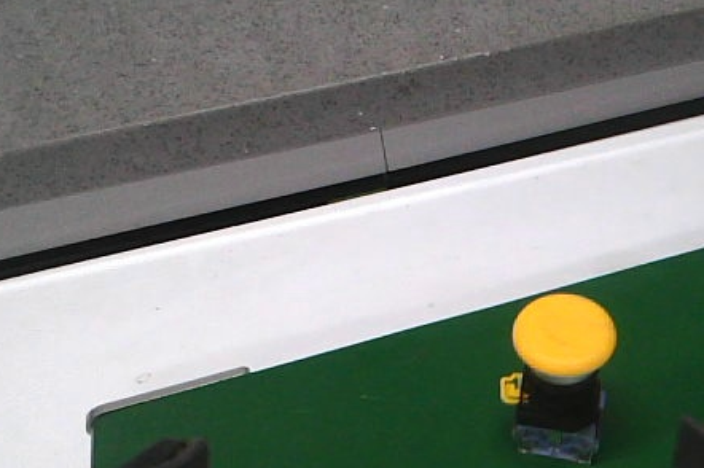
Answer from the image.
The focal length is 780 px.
Planning a pinch grasp on the yellow button near [566, 333]: how wide is it in inches? Leave out the unit.
1.5
What's the depth of the yellow button near [566, 333] in this frame in inches? Leave out the unit.
11.4
